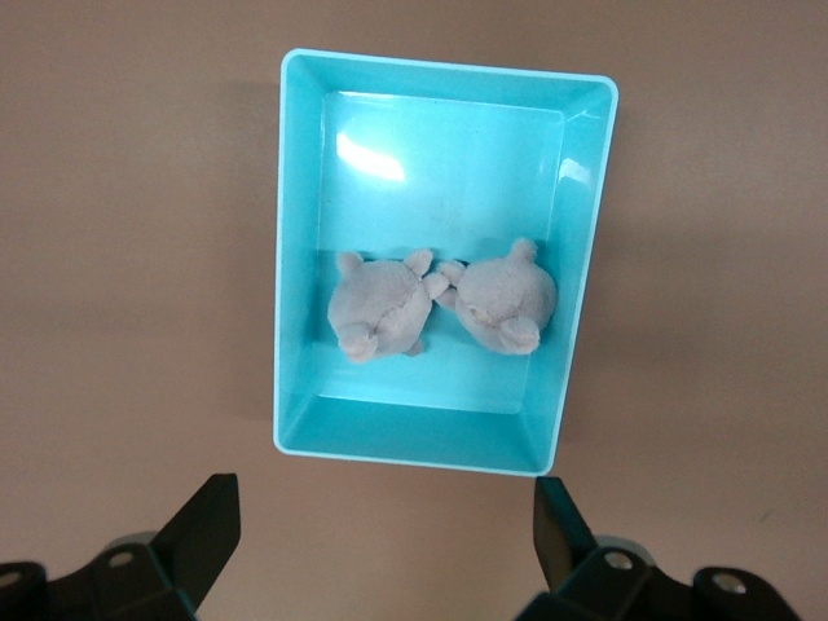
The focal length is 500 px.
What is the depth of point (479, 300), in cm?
43.7
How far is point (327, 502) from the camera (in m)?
0.56
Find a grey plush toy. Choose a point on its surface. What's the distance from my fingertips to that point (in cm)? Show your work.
Where the fingertips would meet: at (386, 505), depth ≈ 16.4 cm
Grey plush toy: at (505, 298), depth ≈ 42.8 cm
Forward = object depth − fingertip depth = 42.8 − 16.4 = 26.4 cm
Right of the fingertips ≈ 8.4 cm
Down from the fingertips ≈ -7.7 cm
Distance = √(forward² + right² + down²) = √(26.4² + 8.4² + (-7.7)²) = 28.8 cm
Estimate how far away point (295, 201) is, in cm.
40.8
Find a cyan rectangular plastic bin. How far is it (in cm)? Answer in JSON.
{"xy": [458, 161], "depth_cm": 46.5}
